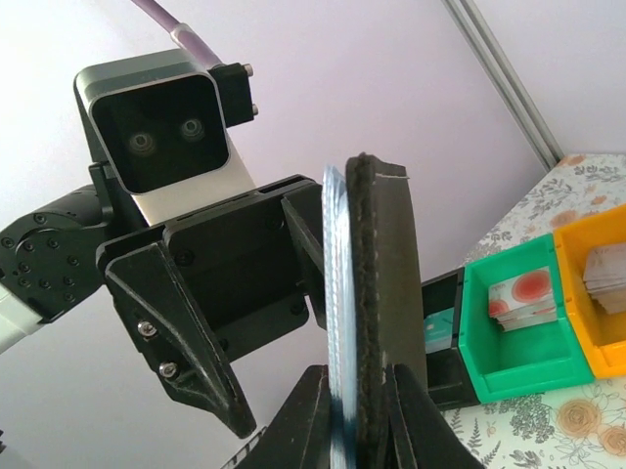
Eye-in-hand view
> Quick one: the surface at (x=224, y=306) or the surface at (x=0, y=293), which is farther out from the camera?
surface at (x=0, y=293)
> I want to know how far the surface at (x=10, y=33) is from the camera. (Unit: metres) No need to be exact. Just the number.
0.56
> depth of the surface at (x=162, y=407) relative to the surface at (x=586, y=269), how much more
(Unit: metres) No need to be exact. Just the number.
0.25
> how far away is the surface at (x=511, y=394) from the camera in this shot
(Unit: metres) No need to be exact. Just the number.
0.42
> Guess how far the surface at (x=289, y=119) is from the lens. (Unit: metres) No need to be exact. Just the number.
0.66
> What's the spatial distance between the surface at (x=0, y=293) and the surface at (x=511, y=394)? (Unit: metres) No need to be exact. Just the number.
0.45
> how far between the surface at (x=224, y=306) and the surface at (x=162, y=407)
(Unit: metres) No need to be exact. Just the number.
0.61
